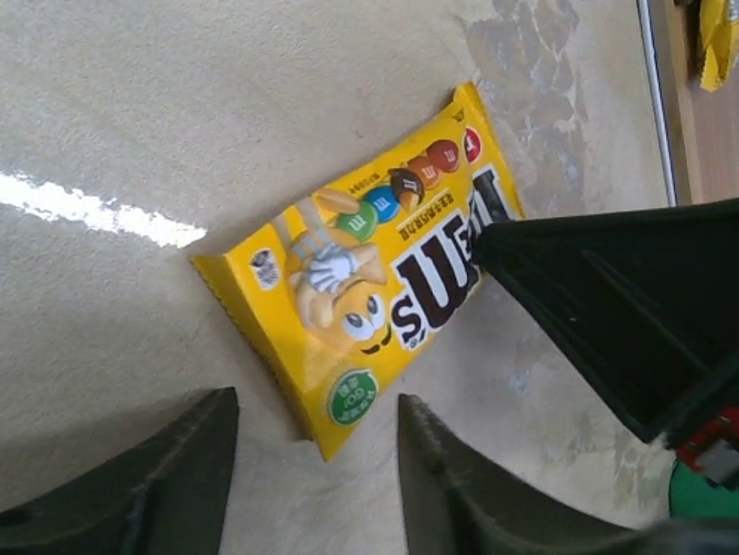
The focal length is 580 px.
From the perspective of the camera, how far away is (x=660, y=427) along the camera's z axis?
14.9 centimetres

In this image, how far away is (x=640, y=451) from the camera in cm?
34.7

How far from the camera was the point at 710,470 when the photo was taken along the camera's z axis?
140mm

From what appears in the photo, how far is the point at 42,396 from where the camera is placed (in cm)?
11.8

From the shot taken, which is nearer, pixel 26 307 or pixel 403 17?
pixel 26 307

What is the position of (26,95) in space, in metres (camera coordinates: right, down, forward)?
(-0.070, -0.037, 0.117)

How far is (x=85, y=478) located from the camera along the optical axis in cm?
8.6

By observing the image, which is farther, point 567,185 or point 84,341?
point 567,185

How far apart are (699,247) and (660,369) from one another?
1.32 inches

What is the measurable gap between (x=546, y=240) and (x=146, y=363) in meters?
0.119

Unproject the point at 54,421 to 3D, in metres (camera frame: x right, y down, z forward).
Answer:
(-0.068, 0.031, 0.120)

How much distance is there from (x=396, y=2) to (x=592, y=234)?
9.8cm

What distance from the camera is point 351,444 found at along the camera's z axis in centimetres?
18.1

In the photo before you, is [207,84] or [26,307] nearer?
[26,307]

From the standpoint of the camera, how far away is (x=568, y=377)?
11.05 inches

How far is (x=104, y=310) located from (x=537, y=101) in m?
0.201

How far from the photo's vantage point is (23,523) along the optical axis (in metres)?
0.066

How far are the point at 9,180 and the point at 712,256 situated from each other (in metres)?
0.166

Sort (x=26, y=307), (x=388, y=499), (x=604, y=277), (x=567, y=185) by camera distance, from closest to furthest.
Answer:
1. (x=26, y=307)
2. (x=604, y=277)
3. (x=388, y=499)
4. (x=567, y=185)

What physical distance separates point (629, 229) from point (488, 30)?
10.8 centimetres

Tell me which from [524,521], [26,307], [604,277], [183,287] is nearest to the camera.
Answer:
[524,521]

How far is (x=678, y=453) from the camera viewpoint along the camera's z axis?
0.490 ft

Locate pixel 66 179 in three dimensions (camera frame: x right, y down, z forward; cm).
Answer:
(-6.5, -2.1, 12.2)
